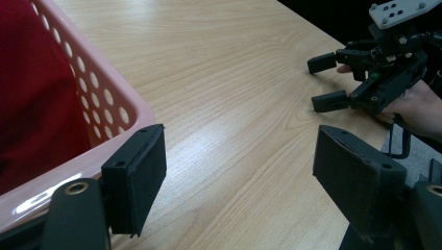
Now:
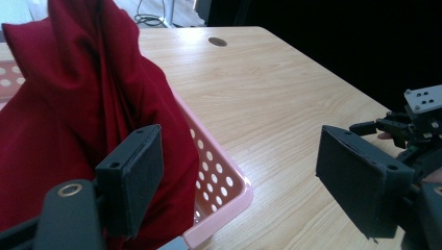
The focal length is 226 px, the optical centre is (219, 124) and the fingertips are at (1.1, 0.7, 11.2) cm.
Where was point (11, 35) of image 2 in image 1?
out of view
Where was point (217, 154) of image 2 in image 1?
[104, 78]
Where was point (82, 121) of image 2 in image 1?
out of view
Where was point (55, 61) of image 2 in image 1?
out of view
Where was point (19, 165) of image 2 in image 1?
out of view
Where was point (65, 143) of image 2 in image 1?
out of view
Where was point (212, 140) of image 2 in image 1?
[98, 59]
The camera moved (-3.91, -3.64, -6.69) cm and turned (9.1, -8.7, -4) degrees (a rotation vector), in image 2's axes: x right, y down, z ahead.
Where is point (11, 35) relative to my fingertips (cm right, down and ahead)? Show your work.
Same point in image 1: out of view, so can't triangulate
Estimated depth ≈ 11.9 cm
Right of the camera = (x − centre x) × depth / focal length = (11 − 219) × 11.9 / 226 = -11.0 cm
Down from the camera = (y − centre y) × depth / focal length = (35 − 124) × 11.9 / 226 = -4.7 cm
From the fingertips = (right, down, depth) − fingertips = (-11.0, -4.7, 11.9) − (1.1, 0.7, 11.2) = (-12.1, -5.4, 0.7) cm
Between the fingers? no
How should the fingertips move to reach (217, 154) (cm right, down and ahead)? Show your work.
Same point in image 1: (104, 78)
Lens distortion: small
Corrected for the turn = (104, 78) rotated by (-9.1, 8.7, 4) degrees = (148, 110)
Disparity in x = 148 − 217 = -69 px
Pixels from centre = 148 − 219 = -71 px
Depth = (focal length × move right − pixels from centre × move ahead) / disparity = (226 × (-3.91) − (-71) × (-6.69)) / (-69) = (-883.66 − 474.99) / (-69) = -1358.65 / (-69) = 19.7 cm
Right of the camera = (x − centre x) × depth / focal length = (217 − 219) × 19.7 / 226 = -0.2 cm
Down from the camera = (y − centre y) × depth / focal length = (154 − 124) × 19.7 / 226 = 2.6 cm
From the fingertips = (right, down, depth) − fingertips = (-0.2, 2.6, 19.7) − (1.1, 0.7, 11.2) = (-1.3, 1.9, 8.5) cm
Between the fingers? no
